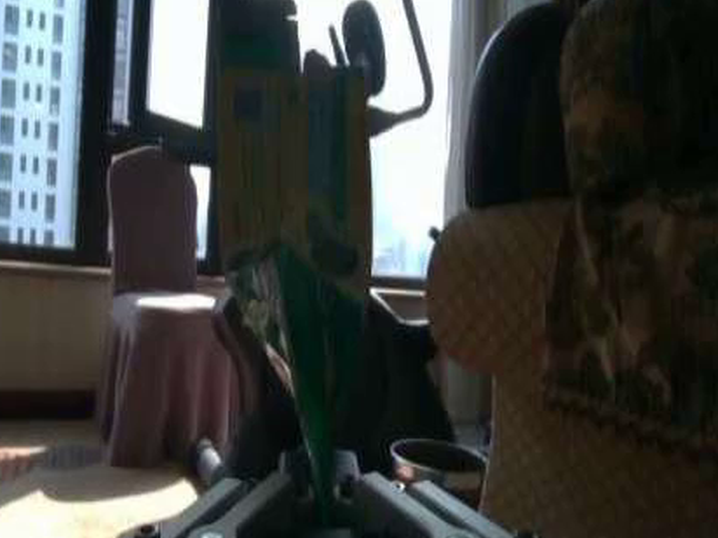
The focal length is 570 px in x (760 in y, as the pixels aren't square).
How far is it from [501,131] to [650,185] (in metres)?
0.295

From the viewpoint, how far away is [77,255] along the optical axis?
234.7cm

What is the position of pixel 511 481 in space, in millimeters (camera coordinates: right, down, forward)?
(250, 266, 978)

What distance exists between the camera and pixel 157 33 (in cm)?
256.7

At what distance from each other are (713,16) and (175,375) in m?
1.679

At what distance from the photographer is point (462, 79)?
10.526 feet

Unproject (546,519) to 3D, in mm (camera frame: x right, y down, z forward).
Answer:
(287, 292, 916)

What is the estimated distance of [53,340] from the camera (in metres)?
2.256

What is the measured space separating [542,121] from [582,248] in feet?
1.008

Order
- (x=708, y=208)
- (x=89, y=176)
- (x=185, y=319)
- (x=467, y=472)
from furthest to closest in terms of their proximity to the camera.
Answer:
(x=89, y=176), (x=185, y=319), (x=467, y=472), (x=708, y=208)

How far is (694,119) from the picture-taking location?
2.851ft

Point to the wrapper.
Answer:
(298,228)

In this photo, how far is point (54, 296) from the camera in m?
2.260

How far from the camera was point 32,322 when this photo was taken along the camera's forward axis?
2.216 metres

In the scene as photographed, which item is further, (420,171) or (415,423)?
(420,171)

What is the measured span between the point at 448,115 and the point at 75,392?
225.0 centimetres

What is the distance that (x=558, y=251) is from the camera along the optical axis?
0.801 m
